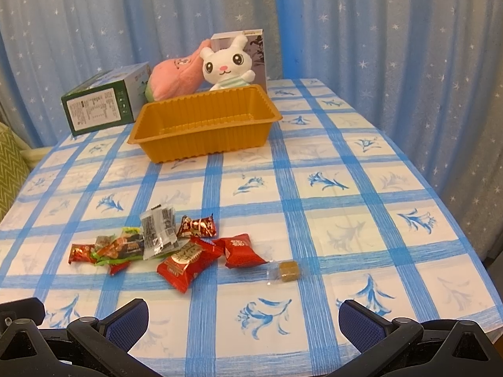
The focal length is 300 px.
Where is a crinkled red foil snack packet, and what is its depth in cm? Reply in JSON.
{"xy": [181, 267], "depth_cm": 31.5}
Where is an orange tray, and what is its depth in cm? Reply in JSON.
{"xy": [214, 114], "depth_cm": 63.7}
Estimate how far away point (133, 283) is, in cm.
33.8
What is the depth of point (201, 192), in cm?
45.8
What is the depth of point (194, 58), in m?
0.695
